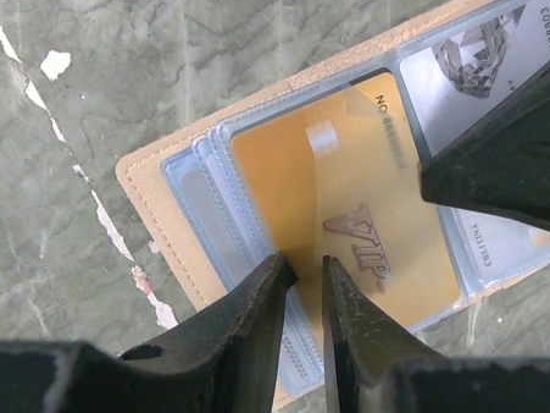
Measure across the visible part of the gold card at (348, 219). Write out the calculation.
Actual size ≈ 4.9 cm
Endpoints: (278, 249), (419, 189)
Size in the image = √((419 − 278)² + (249 − 189)²) = 153 px
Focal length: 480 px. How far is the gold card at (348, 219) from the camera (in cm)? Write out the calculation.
Depth = focal length × actual size ÷ size in the image = 480 × 4.9 ÷ 153 = 15.4 cm
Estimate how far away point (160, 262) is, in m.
0.15
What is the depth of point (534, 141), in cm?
12.9
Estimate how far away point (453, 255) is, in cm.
17.5
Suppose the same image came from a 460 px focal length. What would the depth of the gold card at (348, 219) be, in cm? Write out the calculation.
Depth = focal length × actual size ÷ size in the image = 460 × 4.9 ÷ 153 = 14.7 cm
